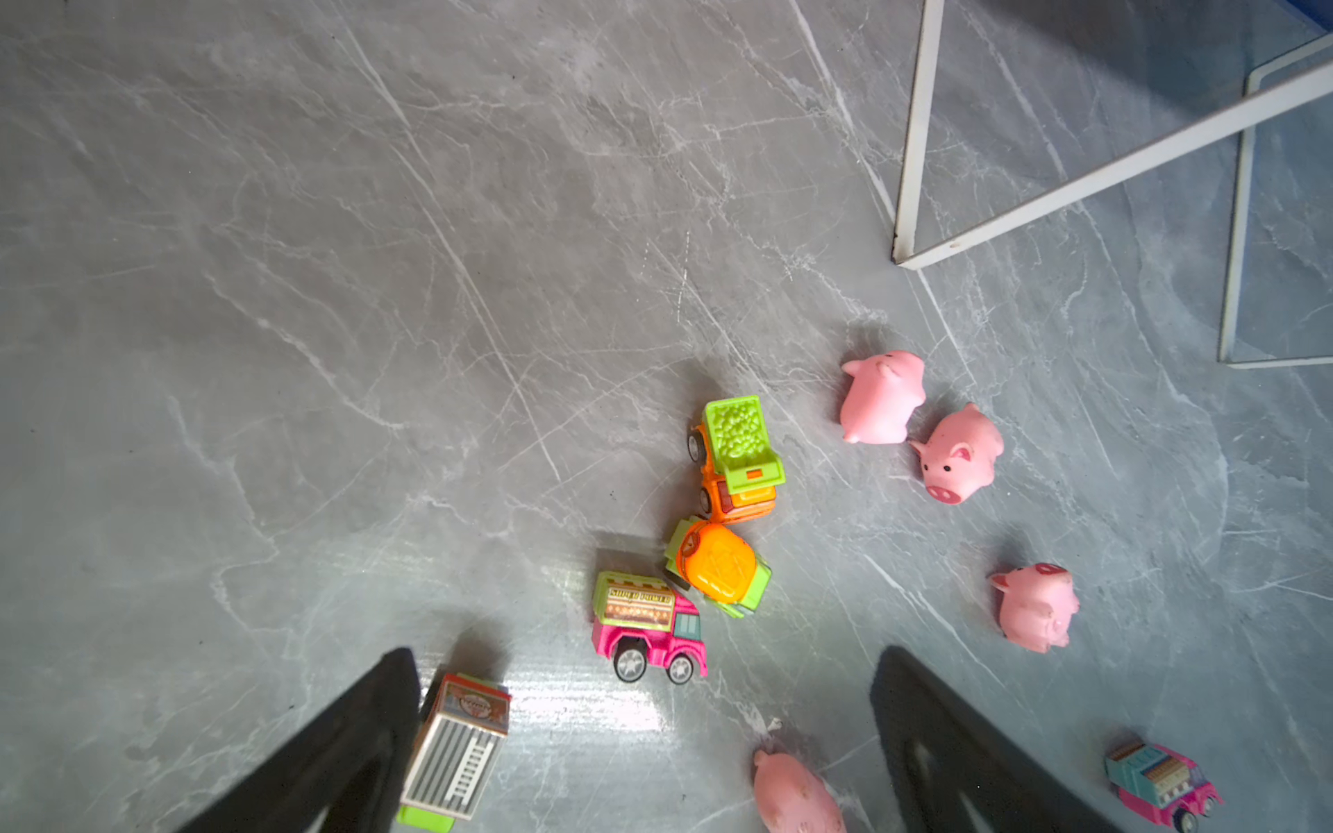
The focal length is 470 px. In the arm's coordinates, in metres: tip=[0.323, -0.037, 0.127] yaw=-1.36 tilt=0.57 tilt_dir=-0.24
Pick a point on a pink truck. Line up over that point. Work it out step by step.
Pink truck: pixel (646, 632)
Where the gripper would land: (575, 542)
Gap right in the picture ≈ 0.026 m
Gap up in the picture ≈ -0.029 m
Picture right, in the arm's axes = (cos(yaw), sin(yaw)) = (cos(-1.36), sin(-1.36)) = (0.209, -0.978)
Picture up, in the arm's axes = (-sin(yaw), cos(yaw)) = (0.978, 0.209)
Move = gap right · picture right + gap up · picture up = 0.026 · (0.209, -0.978) + (-0.029) · (0.978, 0.209) = (-0.023, -0.031) m
Goal = tip + move = (0.323, -0.037) + (-0.023, -0.031) = (0.300, -0.068) m
Length of the move = √((-0.023)² + (-0.031)²) = 0.039 m
Lined up already (within 0.02 m)? 0.039 ≥ 0.02, so no
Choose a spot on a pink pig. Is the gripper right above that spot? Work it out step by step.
Pink pig: pixel (960, 452)
Where the gripper would land: (575, 542)
Gap right in the picture ≈ 0.183 m
Gap up in the picture ≈ 0.034 m
Picture right, in the arm's axes = (cos(yaw), sin(yaw)) = (cos(-1.36), sin(-1.36)) = (0.209, -0.978)
Picture up, in the arm's axes = (-sin(yaw), cos(yaw)) = (0.978, 0.209)
Move = gap right · picture right + gap up · picture up = 0.183 · (0.209, -0.978) + 0.034 · (0.978, 0.209) = (0.071, -0.172) m
Goal = tip + move = (0.323, -0.037) + (0.071, -0.172) = (0.394, -0.209) m
Length of the move = √(0.071² + (-0.172)²) = 0.186 m
Lined up (within 0.02 m)? 0.186 ≥ 0.02, so no
